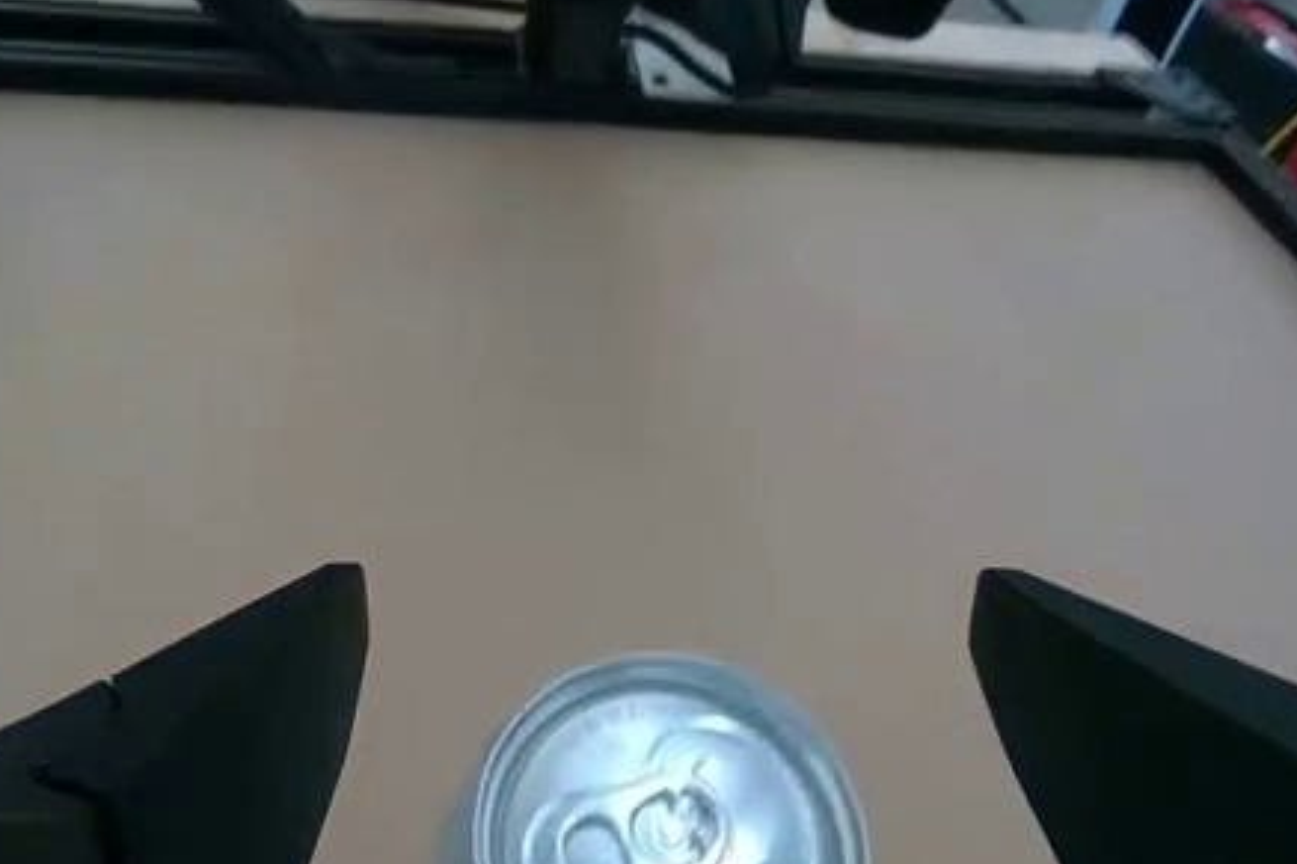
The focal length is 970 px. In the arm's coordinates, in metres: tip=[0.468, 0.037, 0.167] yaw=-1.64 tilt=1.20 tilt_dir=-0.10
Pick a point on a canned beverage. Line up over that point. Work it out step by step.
Canned beverage: pixel (654, 841)
Where the gripper would land: (644, 759)
Error right in the picture ≈ 0.001 m
Error up in the picture ≈ -0.012 m
Picture right, in the arm's axes = (cos(yaw), sin(yaw)) = (cos(-1.64), sin(-1.64)) = (-0.069, -0.998)
Picture up, in the arm's axes = (-sin(yaw), cos(yaw)) = (0.998, -0.069)
Move = error right × picture right + error up × picture up = 0.001 × (-0.069, -0.998) + (-0.012) × (0.998, -0.069) = (-0.012, 0.000) m
New position = tip + move = (0.468, 0.037) + (-0.012, 0.000) = (0.456, 0.037) m
Distance to move = √((-0.012)² + 0.000²) = 0.012 m
Already lined up (within 0.02 m)? 0.012 < 0.02, so yes
